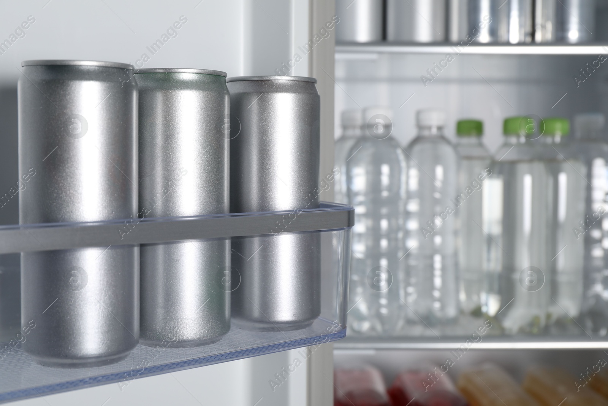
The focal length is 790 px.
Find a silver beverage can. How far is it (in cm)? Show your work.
Position in the image: (79, 191)
Opposite edges: (76, 62), (81, 365)
Size in pixels = √((81 − 76)² + (365 − 62)²) = 303 px
Actual size ≈ 14.5 cm
Distance from the camera = focal length × actual size ÷ size in pixels = 790 × 14.5 ÷ 303 = 37.8 cm
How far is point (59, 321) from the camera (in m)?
0.379
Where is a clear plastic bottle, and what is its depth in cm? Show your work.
Position in the image: (377, 228)
Opposite edges: (376, 107), (376, 333)
Size in pixels = 333 − 107 = 226 px
Actual size ≈ 21.6 cm
Distance from the camera = focal length × actual size ÷ size in pixels = 790 × 21.6 ÷ 226 = 75.5 cm
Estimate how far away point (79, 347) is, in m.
0.381
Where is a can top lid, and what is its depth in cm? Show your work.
Position in the image: (76, 62)
Opposite edges: (22, 61), (132, 65)
Size in pixels = √((132 − 22)² + (65 − 61)²) = 110 px
Actual size ≈ 5.2 cm
Distance from the camera = focal length × actual size ÷ size in pixels = 790 × 5.2 ÷ 110 = 37.3 cm
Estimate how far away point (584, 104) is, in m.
0.787
